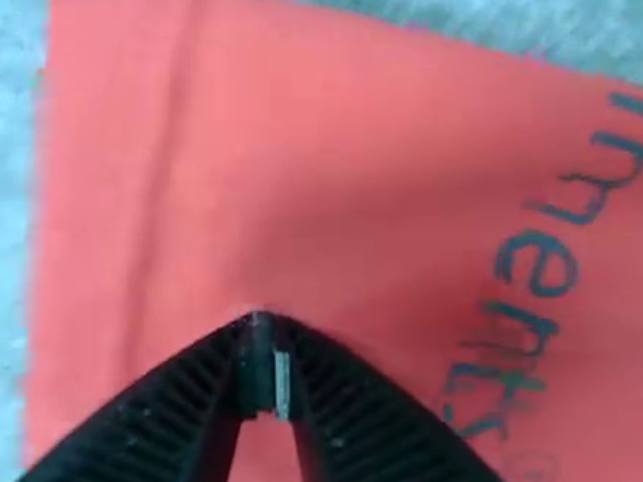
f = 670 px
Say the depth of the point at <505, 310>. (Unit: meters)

Roughly 0.121m from the viewpoint.

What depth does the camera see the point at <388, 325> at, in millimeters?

The point at <388, 325> sits about 123mm away.

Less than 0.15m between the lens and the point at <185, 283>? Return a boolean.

true

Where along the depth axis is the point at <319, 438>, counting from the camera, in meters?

Maybe 0.096m.

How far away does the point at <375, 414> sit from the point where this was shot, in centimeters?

The depth is 10.0cm.

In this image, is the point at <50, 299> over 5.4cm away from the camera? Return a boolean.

true

